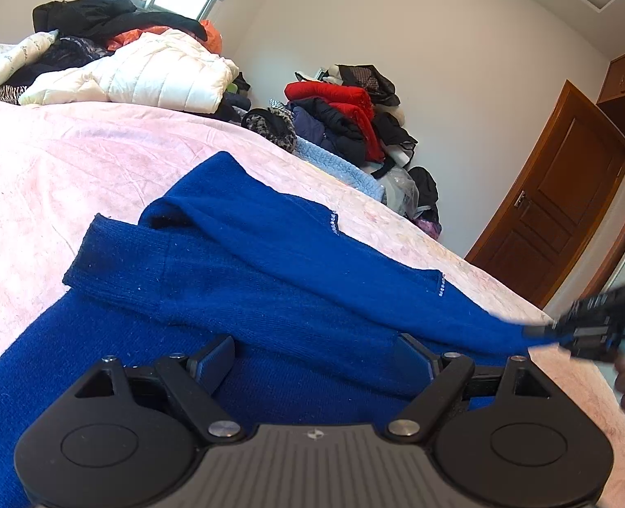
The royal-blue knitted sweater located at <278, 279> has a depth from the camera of 0.194 meters.
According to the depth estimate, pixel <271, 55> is 2.340 meters from the camera.
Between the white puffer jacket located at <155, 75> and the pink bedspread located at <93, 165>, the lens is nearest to the pink bedspread.
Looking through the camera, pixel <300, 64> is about 2.278 meters away.
